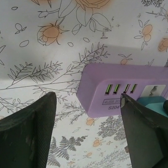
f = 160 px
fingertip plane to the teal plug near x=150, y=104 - 0.7 centimeters
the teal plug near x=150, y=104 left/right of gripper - Right
